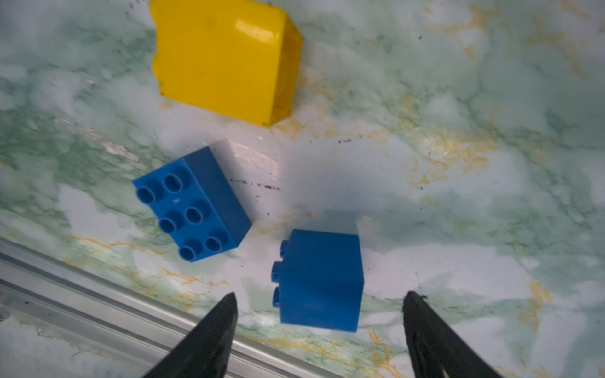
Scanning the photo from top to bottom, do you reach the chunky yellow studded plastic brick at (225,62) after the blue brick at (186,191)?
no
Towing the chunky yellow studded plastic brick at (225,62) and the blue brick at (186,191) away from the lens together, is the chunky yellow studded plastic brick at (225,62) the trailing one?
yes
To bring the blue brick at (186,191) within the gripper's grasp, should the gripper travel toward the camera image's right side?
no
